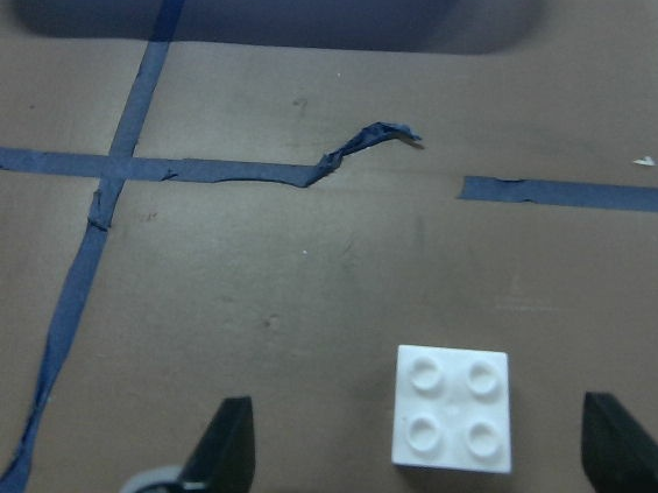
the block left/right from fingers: 1 cm to the right
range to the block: 15 cm
